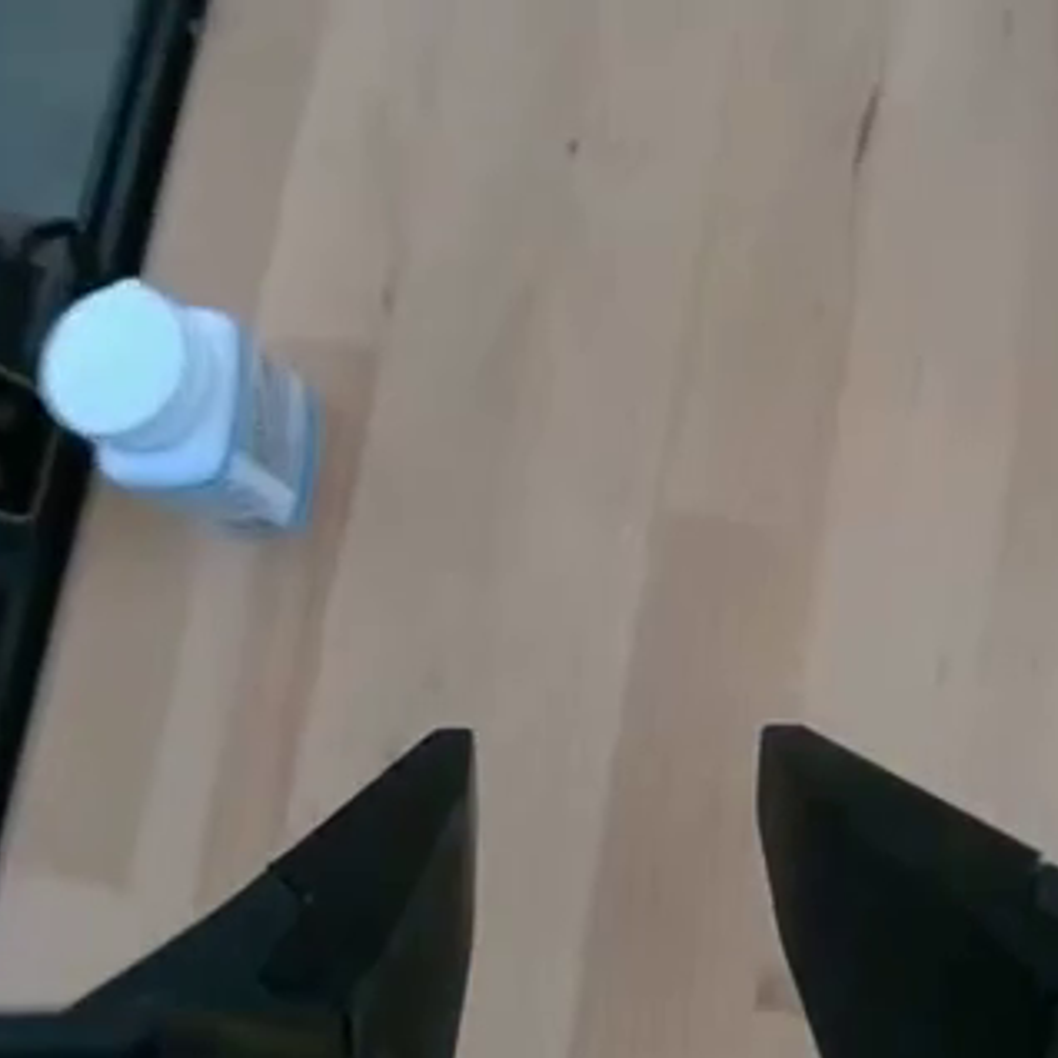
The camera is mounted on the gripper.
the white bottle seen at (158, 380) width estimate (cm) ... 5
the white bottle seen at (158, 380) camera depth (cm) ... 26
